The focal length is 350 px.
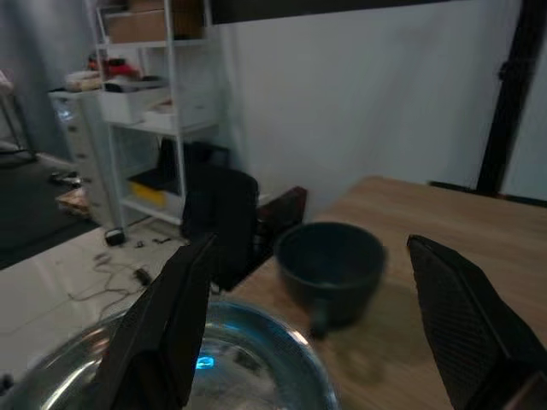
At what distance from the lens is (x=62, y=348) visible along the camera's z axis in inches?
7.58

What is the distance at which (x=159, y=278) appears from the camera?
0.280 feet

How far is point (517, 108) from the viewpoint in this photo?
2.173 ft

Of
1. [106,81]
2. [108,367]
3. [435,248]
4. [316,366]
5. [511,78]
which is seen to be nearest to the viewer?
[108,367]

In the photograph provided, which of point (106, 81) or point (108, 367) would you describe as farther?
point (106, 81)

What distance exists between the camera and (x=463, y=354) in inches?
2.91

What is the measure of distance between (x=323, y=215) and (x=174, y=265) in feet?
1.340

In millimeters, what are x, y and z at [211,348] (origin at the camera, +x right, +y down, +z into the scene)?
(-39, 96, 219)

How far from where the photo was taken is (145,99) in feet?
4.563

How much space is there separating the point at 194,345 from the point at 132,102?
4.718ft

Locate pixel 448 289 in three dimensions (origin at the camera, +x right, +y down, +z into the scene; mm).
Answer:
(42, 22, 81)

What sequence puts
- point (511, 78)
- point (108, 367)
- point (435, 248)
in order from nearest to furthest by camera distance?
point (108, 367)
point (435, 248)
point (511, 78)

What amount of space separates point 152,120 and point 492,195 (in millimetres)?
1141

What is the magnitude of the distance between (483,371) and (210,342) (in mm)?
184

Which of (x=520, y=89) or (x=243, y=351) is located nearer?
(x=243, y=351)

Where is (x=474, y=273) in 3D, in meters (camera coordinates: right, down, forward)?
(0.048, 0.018, 0.081)

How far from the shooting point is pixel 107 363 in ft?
0.203

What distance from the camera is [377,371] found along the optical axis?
245mm

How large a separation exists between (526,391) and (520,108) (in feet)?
2.525

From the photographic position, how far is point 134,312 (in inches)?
2.88

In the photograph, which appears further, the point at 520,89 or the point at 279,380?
the point at 520,89

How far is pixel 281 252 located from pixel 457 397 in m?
0.219

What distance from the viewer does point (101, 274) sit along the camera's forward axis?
136.7cm
